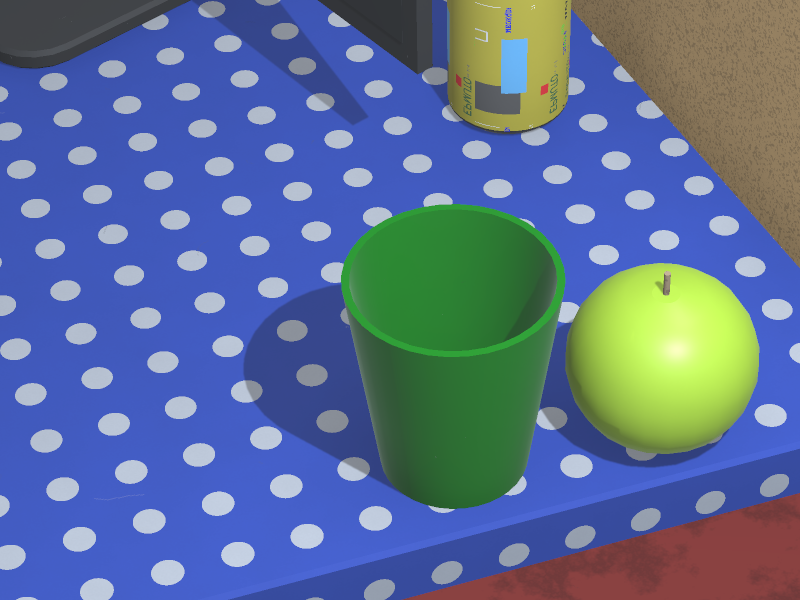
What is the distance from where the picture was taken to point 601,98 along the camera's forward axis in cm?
122.6

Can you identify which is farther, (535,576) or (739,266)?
(535,576)

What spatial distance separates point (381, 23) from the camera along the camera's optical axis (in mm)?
1127

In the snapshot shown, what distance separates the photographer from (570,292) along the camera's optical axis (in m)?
1.14

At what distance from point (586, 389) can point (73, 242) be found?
247mm

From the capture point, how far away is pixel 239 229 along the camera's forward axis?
1167 millimetres

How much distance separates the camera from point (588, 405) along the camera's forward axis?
3.426 feet

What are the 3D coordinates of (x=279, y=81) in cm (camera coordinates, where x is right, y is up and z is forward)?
(-5.4, 9.7, 123.8)

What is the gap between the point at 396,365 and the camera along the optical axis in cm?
99.0

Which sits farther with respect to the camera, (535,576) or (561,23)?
(535,576)

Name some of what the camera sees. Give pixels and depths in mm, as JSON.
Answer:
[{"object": "cup", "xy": [453, 302], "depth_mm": 1059}]

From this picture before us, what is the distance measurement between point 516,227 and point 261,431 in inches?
5.32

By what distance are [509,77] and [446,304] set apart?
0.16m

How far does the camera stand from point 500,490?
105.0 centimetres

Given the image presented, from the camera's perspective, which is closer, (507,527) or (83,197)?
(507,527)

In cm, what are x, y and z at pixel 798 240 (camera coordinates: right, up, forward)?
(16.3, 2.4, 113.6)

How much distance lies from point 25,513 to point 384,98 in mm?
280

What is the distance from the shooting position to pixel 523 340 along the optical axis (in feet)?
3.23
